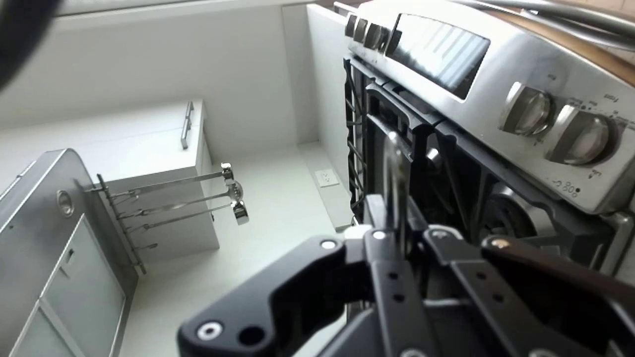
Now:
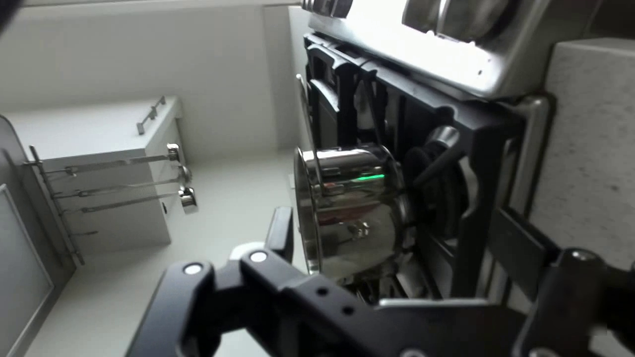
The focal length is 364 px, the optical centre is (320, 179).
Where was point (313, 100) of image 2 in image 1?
[368, 133]
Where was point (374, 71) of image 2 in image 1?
[452, 137]
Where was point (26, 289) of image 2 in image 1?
[109, 304]
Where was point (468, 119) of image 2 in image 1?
[566, 222]
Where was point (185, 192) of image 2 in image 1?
[237, 205]
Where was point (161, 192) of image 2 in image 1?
[214, 206]
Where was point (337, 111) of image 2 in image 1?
[411, 161]
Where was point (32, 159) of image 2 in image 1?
[99, 186]
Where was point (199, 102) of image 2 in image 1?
[222, 104]
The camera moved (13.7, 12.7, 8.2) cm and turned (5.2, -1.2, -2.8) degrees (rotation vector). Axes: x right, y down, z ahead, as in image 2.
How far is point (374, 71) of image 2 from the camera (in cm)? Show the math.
Same point in image 1: (452, 137)
Lens distortion: small
Without the rotation = (452, 137) rotated by (-5.2, 1.2, 2.8) degrees = (461, 177)
Shift in y = 177 − 71 = 106 px
Pixels from centre = 177 − 179 = -2 px
Depth = (focal length × move down − pixels from centre × move ahead) ÷ shift = (364 × 12.7 − (-2) × 8.2) ÷ 106 = (4622.8 − (-16.4)) ÷ 106 = 4639.2 ÷ 106 = 43.8 cm
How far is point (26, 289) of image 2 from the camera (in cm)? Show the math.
Same point in image 1: (109, 304)
Lens distortion: small
Without the rotation = (109, 304) rotated by (-5.2, 1.2, 2.8) degrees = (105, 330)
Shift in x = 105 − 26 = 79 px
Pixels from centre = 105 − 320 = -215 px
Depth = (focal length × move right − pixels from centre × move ahead) ÷ shift = (364 × 13.7 − (-215) × 8.2) ÷ 79 = (4986.8 − (-1763)) ÷ 79 = 6749.8 ÷ 79 = 85.4 cm
